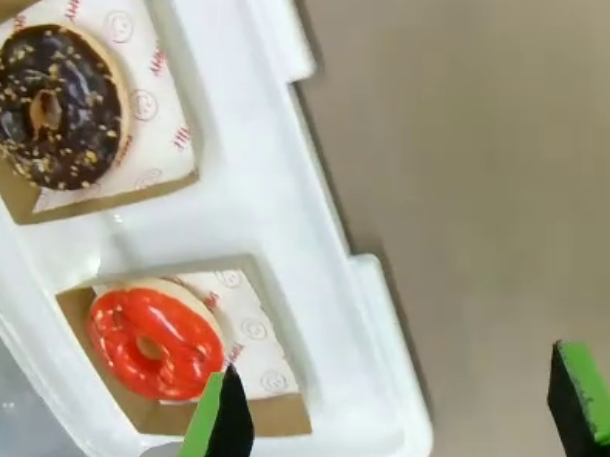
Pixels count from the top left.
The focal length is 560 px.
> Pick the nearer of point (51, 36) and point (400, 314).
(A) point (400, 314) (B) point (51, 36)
(B)
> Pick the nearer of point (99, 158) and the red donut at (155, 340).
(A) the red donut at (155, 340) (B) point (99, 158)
(B)
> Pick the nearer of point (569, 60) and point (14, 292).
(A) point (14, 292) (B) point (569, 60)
(B)
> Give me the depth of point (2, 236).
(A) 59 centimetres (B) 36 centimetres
(B)
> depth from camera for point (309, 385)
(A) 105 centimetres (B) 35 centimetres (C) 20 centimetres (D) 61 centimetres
(B)
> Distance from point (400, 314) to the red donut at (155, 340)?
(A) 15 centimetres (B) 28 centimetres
(A)
